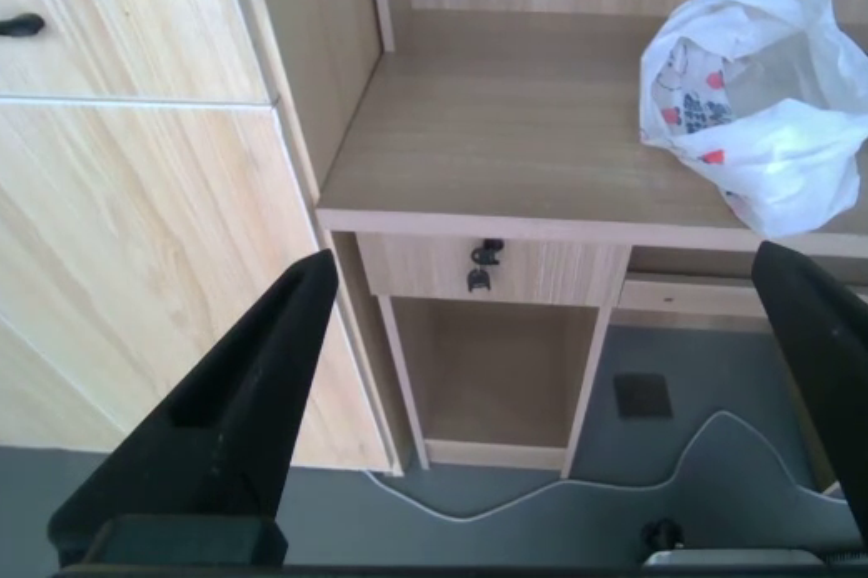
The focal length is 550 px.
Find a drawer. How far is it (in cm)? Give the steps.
Position in the image: (548, 272)
Endpoints: (365, 264), (622, 276)
Apparent size = sqrt((622 - 365)^2 + (276 - 264)^2) = 257 px
Actual size ≈ 26.7 cm
Distance = focal length * actual size / apparent size = 550 * 26.7 / 257 = 57.1 cm
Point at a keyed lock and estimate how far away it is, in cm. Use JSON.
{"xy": [478, 280], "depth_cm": 55.6}
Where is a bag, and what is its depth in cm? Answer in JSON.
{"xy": [800, 120], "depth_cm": 45.2}
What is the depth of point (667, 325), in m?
1.179
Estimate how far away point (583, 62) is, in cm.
67.5
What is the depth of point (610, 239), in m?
0.512
